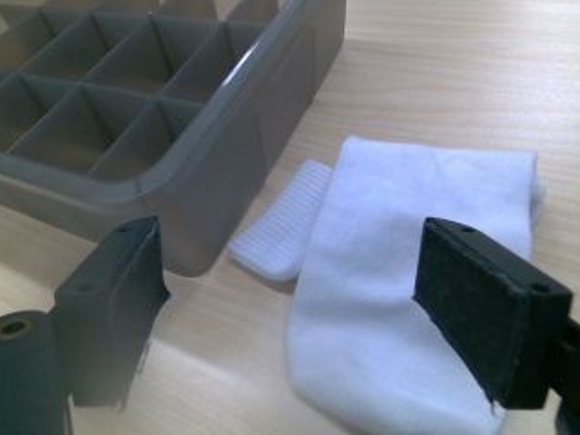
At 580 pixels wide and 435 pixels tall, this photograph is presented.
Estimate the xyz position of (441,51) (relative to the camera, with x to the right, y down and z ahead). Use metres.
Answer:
(0.100, -0.111, 0.271)

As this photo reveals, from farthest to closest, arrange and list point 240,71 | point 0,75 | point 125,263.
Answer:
point 0,75 > point 240,71 > point 125,263

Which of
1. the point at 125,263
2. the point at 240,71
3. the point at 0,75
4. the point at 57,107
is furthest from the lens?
the point at 0,75

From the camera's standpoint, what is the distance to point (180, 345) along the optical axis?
0.171 metres

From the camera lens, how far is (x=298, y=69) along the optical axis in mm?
214

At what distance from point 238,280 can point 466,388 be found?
0.336 ft

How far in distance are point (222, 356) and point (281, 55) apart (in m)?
0.139

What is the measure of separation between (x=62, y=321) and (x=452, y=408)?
138 mm

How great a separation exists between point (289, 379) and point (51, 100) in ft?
0.744

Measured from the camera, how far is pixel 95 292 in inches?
2.48

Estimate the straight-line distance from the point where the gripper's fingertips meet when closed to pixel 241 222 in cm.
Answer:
9.8

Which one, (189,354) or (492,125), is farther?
(492,125)

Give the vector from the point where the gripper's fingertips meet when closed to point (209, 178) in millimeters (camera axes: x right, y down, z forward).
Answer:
(-32, -22, 46)

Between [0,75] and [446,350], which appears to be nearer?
[446,350]

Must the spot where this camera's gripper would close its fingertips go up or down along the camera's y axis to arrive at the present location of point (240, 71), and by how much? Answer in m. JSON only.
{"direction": "up", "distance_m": 0.063}

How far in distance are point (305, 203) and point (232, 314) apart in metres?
0.065

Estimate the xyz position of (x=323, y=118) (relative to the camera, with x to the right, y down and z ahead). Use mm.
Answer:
(20, -61, 247)

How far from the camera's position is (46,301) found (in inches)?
7.53

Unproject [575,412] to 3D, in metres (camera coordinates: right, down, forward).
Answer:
(0.046, 0.031, 0.067)

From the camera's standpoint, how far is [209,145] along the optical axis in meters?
0.137

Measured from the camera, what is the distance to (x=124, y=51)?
24.2 centimetres

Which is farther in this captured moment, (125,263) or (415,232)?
(415,232)

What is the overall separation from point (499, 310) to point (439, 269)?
19 mm

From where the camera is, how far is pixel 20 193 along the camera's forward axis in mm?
181

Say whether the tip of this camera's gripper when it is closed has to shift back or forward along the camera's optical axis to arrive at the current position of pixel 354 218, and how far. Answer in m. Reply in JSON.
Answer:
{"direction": "forward", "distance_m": 0.057}

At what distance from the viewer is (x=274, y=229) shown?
192mm

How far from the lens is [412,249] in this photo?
0.550 feet
